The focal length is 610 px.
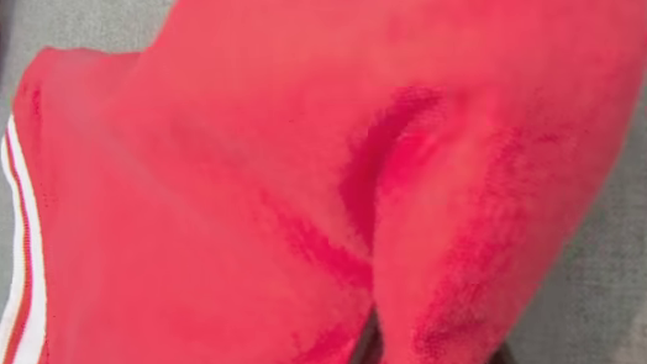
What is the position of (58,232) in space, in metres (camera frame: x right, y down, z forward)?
(-0.085, 0.017, 0.207)

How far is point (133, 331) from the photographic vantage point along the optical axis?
0.168 meters

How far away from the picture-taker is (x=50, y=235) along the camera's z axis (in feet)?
0.697

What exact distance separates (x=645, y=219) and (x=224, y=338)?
0.097m

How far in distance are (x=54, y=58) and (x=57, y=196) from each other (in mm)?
61

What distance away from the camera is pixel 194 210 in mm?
152

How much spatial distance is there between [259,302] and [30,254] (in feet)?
0.400

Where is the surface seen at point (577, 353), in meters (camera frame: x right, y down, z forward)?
(0.050, 0.034, 0.112)

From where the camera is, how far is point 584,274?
0.113 meters

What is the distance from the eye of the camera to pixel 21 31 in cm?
30.3

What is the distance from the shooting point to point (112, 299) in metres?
0.177

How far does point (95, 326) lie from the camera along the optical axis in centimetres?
18.2

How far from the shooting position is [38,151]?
227 mm

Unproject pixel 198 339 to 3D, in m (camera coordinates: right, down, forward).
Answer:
(-0.031, 0.039, 0.151)

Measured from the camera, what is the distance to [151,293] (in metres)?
0.165
